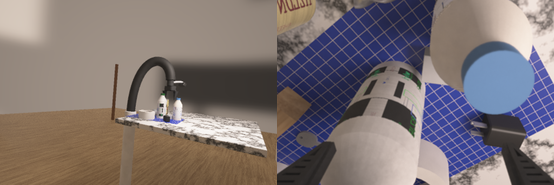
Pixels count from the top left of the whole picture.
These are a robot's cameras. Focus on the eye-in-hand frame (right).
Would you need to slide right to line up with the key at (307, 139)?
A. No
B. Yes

A

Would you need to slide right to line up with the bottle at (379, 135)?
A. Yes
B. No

B

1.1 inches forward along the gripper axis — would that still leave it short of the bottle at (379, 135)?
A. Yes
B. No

B

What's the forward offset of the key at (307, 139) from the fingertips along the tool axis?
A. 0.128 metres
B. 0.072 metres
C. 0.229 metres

A

